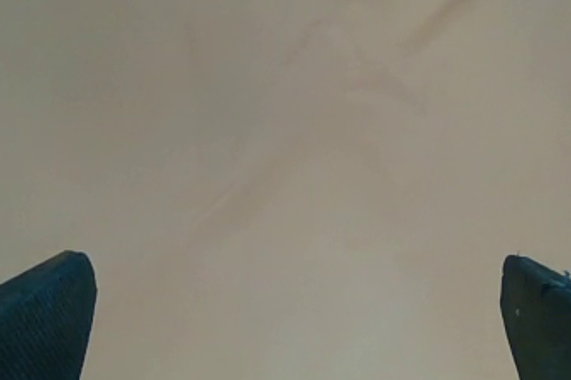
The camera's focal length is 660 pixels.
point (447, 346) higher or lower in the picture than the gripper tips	lower
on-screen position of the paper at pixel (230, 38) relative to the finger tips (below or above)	above
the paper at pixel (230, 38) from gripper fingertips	9.0 inches
